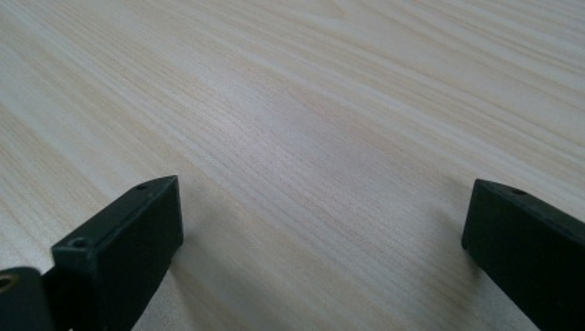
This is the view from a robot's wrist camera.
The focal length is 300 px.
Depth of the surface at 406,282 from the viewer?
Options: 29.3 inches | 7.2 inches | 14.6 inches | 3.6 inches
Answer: 3.6 inches
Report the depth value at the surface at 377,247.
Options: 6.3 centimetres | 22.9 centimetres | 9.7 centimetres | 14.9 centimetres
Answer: 9.7 centimetres
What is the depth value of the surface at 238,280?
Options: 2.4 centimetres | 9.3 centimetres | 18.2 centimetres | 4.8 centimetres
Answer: 9.3 centimetres
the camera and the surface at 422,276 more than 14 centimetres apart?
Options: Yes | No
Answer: No
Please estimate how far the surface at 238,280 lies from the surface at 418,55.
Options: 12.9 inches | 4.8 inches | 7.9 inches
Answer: 4.8 inches
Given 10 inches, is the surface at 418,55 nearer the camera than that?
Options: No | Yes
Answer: Yes
